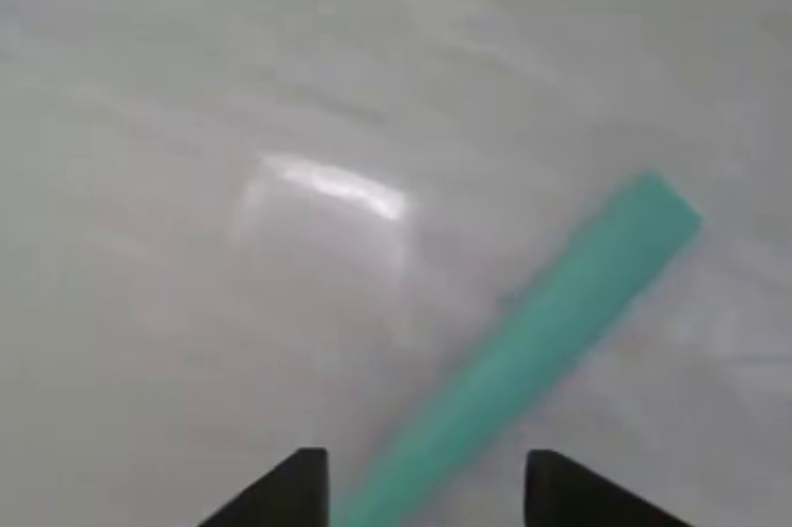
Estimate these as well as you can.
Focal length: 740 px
### I need to center on the teal spoon handle located at (519, 368). Shift left or right?
Right

